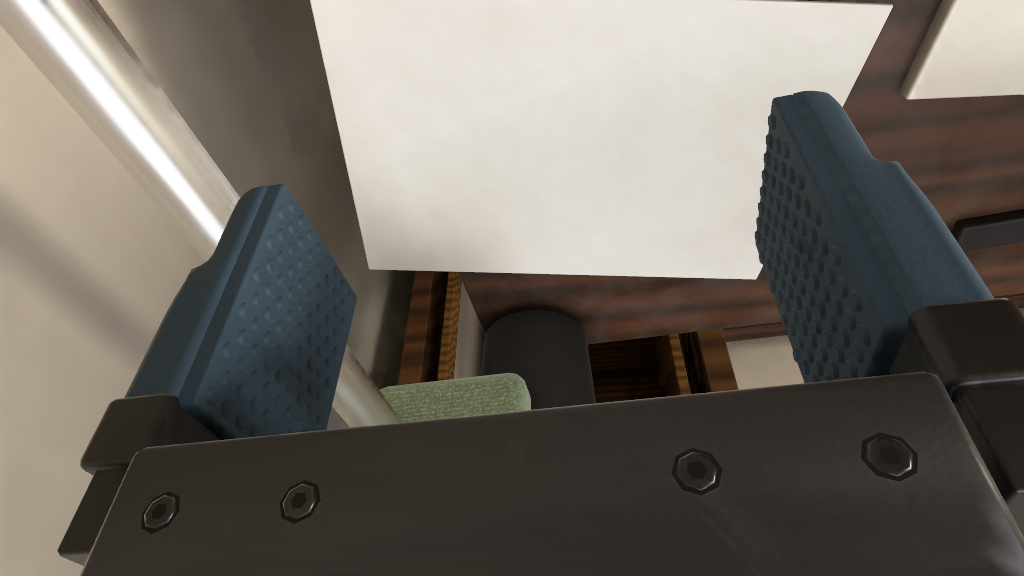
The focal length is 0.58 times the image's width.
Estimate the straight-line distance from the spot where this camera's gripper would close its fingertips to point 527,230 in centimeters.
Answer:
36.1

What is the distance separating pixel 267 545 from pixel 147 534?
16 millimetres

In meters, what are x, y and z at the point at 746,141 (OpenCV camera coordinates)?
(0.164, -0.103, 0.424)

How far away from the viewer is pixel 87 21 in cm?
17.9

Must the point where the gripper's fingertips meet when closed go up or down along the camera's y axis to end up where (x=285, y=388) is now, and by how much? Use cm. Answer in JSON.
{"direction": "down", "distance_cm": 3.5}

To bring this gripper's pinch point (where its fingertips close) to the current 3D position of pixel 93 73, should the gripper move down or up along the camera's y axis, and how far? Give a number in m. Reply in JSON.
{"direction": "up", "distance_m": 0.049}

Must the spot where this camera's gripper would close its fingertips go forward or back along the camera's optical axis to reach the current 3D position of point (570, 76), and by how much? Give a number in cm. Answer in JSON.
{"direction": "forward", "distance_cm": 25.7}

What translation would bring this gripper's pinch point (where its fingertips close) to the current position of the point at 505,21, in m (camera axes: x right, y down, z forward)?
(-0.008, -0.143, 0.231)

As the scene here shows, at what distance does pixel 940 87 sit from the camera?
0.381 metres

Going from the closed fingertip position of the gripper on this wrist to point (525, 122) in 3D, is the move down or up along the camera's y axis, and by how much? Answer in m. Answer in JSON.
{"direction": "up", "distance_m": 0.097}

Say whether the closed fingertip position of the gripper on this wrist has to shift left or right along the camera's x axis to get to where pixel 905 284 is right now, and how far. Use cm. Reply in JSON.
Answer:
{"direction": "right", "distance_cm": 4.6}

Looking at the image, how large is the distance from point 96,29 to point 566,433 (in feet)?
0.649

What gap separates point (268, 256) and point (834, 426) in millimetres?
98

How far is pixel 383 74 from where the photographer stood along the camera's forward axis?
0.388 meters

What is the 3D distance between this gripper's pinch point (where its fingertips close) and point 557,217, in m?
0.353

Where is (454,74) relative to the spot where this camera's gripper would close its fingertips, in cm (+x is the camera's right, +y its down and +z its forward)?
(-4.1, -12.0, 25.7)

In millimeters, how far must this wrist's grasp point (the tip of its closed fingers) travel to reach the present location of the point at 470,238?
370

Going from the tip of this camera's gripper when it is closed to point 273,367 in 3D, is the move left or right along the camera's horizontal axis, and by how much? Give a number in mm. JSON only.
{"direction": "left", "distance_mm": 47}

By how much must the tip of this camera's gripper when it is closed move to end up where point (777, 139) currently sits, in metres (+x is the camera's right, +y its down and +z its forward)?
(0.043, -0.010, -0.023)

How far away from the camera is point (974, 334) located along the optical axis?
69 millimetres
